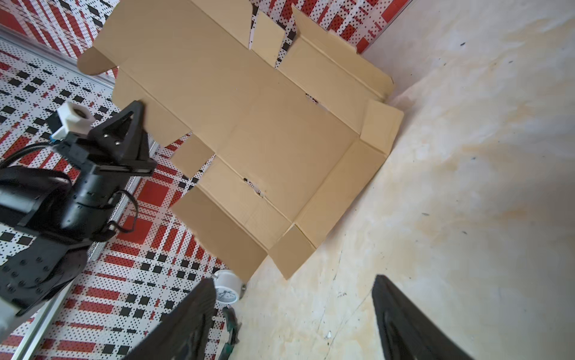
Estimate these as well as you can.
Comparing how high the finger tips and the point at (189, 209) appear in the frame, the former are lower.
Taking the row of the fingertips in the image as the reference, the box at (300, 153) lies above it.
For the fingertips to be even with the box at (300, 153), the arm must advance 194 mm.
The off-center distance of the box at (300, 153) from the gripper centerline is 15 mm right.
